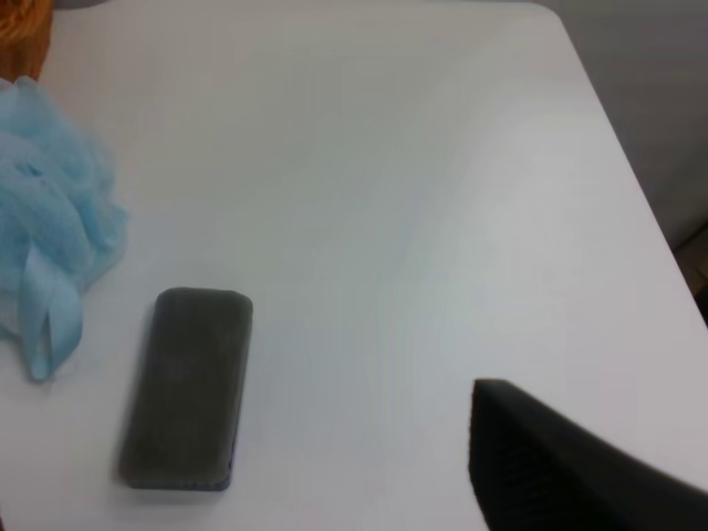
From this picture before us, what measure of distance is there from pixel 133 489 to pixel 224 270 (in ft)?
0.51

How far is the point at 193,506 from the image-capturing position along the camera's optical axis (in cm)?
36.7

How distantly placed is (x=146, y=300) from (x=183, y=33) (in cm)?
29.7

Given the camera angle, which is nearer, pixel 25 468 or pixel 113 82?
pixel 25 468

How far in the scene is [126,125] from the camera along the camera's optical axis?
539 mm

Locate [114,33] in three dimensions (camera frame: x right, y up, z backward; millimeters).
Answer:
(-220, 211, -607)

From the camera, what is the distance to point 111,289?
1.463ft

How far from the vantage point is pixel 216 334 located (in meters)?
0.41

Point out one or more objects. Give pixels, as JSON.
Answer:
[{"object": "block", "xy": [189, 382]}, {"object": "pouf", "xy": [50, 232]}]

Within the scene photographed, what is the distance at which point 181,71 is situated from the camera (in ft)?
1.93

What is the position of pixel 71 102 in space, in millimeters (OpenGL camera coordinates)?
(-233, 135, -546)

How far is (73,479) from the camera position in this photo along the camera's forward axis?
1.214 feet

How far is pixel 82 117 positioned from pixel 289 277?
0.22 meters

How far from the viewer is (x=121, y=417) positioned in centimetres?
39.4

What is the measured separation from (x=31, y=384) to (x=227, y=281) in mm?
133

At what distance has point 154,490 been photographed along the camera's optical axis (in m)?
0.37
